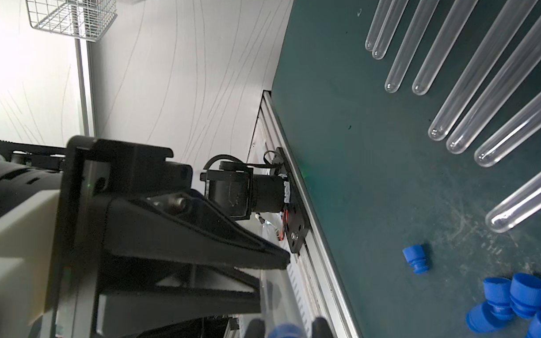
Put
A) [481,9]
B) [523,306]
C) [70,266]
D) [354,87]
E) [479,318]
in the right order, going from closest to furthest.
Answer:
[70,266] < [523,306] < [479,318] < [481,9] < [354,87]

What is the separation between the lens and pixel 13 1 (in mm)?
552

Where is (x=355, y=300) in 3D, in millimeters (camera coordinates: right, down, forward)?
(96, 136, 326)

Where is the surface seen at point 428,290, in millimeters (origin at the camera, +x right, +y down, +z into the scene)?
(129, 92, 235)

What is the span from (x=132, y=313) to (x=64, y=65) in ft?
2.172

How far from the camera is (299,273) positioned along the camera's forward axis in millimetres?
459

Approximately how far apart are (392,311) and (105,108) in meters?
0.688

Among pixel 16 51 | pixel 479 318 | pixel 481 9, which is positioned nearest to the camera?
pixel 479 318

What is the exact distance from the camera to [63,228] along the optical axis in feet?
0.412

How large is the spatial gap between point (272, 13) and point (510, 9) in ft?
1.667

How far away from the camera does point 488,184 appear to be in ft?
0.647

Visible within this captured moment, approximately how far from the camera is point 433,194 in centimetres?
23.9

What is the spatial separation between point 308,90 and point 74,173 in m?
0.408

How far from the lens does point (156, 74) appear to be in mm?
664

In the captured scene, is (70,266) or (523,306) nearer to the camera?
(70,266)

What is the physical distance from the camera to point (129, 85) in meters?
0.670

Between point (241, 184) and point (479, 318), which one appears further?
point (241, 184)

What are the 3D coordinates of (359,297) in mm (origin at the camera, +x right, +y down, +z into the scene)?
(98, 130, 320)

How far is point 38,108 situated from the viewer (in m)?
0.665

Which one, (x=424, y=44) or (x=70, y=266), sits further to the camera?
(x=424, y=44)

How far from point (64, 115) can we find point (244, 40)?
428 millimetres

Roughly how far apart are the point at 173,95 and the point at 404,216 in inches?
22.98

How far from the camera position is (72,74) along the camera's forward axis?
2.082 ft
